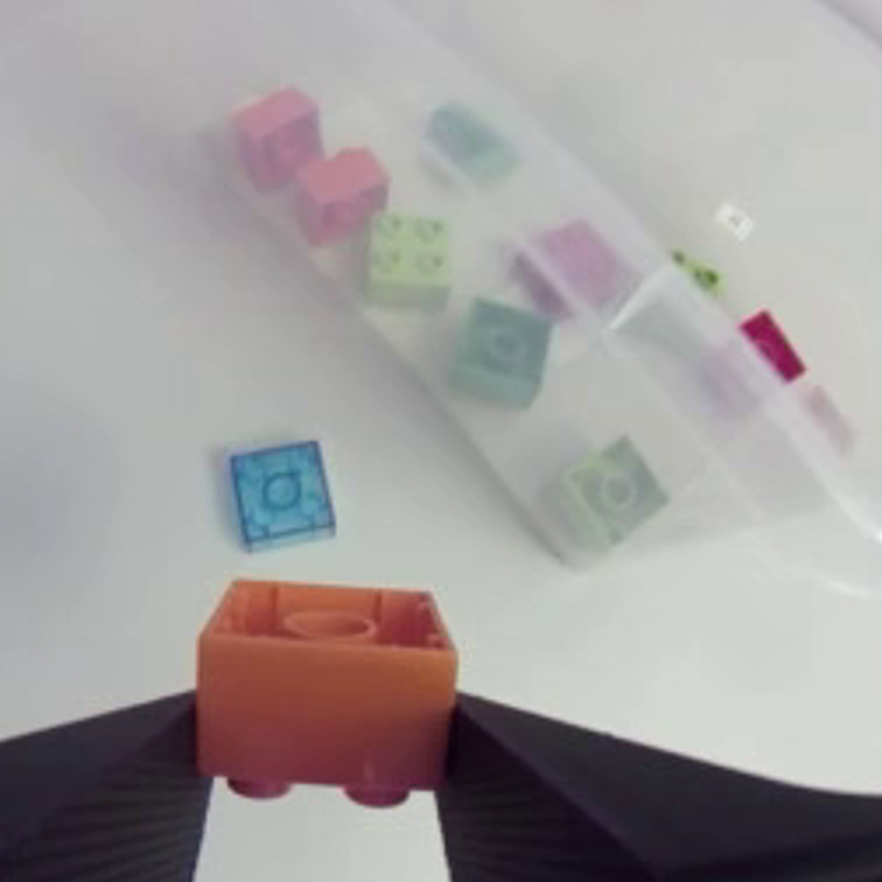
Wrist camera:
What's the orange brick at (327, 666)'s width, in cm? No need to be exact. -> about 3 centimeters
Estimate the distance between the camera and the orange brick at (327, 666). (Unit: cm) No need to be exact. -> about 9 centimeters
